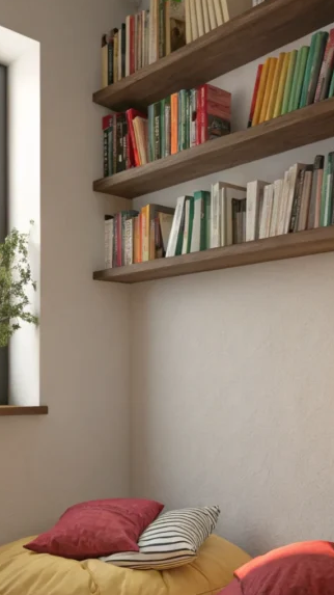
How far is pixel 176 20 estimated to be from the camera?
3.42 metres

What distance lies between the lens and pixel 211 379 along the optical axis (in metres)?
3.26

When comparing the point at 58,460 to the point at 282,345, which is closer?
the point at 282,345

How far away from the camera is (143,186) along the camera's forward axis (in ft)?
11.8

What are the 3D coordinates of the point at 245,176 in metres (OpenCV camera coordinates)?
(0.35, -0.53, 3.16)

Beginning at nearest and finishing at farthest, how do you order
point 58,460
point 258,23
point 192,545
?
point 192,545 → point 258,23 → point 58,460

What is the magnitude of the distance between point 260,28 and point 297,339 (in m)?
1.26

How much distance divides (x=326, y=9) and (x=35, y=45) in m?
1.54

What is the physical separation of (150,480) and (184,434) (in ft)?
1.23

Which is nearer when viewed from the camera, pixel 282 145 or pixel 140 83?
pixel 282 145

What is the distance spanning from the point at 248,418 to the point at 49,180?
5.11ft

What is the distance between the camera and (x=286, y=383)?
288 cm

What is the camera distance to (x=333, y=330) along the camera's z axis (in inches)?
107

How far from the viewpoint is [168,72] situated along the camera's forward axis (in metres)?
3.33

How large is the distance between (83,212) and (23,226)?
0.31 m

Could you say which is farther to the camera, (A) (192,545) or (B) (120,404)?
(B) (120,404)

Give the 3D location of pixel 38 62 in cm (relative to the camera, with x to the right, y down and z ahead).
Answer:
(-63, -115, 363)

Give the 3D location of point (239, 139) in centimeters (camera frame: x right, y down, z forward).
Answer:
(29, -63, 286)

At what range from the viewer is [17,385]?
11.8 feet

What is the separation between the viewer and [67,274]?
11.8ft

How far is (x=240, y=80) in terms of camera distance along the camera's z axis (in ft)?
10.7

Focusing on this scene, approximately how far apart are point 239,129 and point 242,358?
104 cm

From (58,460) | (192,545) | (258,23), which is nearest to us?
(192,545)
